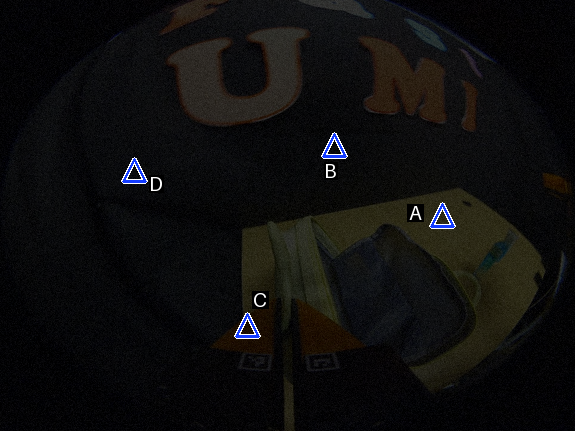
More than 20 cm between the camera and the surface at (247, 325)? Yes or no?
no
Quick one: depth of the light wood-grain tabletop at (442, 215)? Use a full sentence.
The distance from the camera to the light wood-grain tabletop at (442, 215) is 56.4 cm.
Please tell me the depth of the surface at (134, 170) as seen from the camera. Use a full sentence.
The surface at (134, 170) appears at a camera distance of 40.0 cm.
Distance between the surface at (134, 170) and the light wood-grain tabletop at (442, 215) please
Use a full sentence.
The surface at (134, 170) and the light wood-grain tabletop at (442, 215) sit about 105.4 cm from each other.
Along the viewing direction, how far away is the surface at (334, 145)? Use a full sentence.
The camera sees the surface at (334, 145) at a depth of 50.3 cm.
